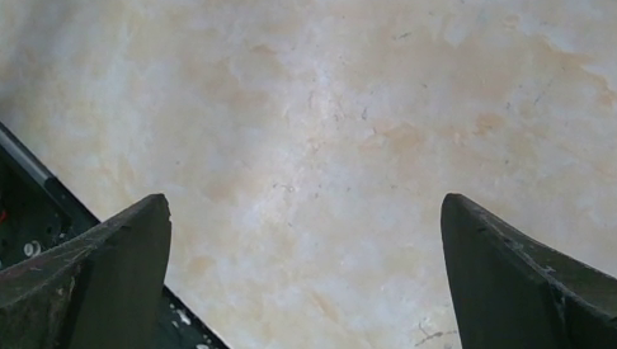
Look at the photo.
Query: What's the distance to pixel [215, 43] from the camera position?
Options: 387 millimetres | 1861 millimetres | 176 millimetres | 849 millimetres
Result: 387 millimetres
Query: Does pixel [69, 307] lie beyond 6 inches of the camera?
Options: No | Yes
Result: No
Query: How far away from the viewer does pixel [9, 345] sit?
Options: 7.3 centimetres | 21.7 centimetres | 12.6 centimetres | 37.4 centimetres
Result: 7.3 centimetres
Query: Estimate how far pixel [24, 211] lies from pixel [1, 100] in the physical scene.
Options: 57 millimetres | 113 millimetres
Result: 113 millimetres
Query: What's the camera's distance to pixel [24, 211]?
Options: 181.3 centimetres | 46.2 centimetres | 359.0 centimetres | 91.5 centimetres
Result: 46.2 centimetres
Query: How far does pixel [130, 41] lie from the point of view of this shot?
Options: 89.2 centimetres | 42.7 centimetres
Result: 42.7 centimetres
